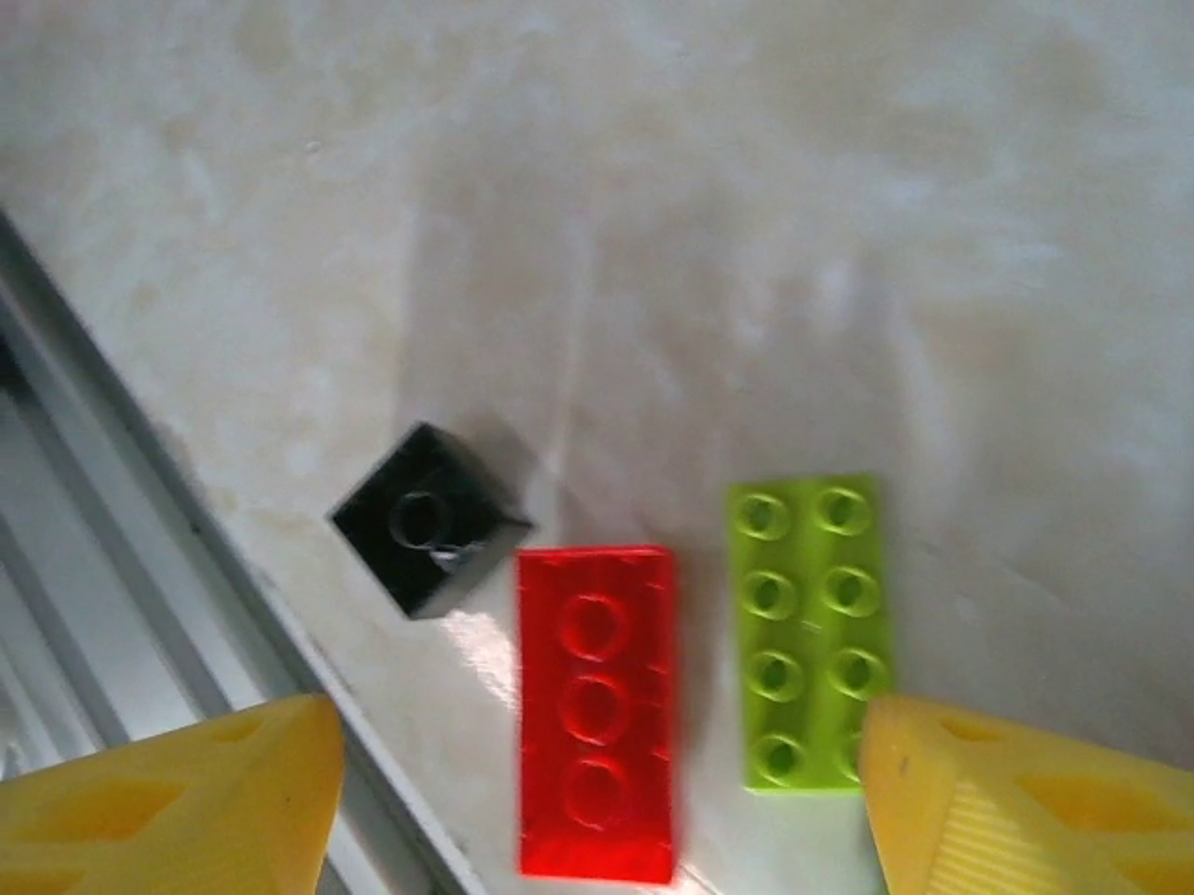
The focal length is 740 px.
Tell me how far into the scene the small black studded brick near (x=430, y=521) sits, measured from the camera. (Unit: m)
0.162 m
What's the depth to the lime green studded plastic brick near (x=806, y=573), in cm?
15.0 cm
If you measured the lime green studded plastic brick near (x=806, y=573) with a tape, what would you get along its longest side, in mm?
62 mm
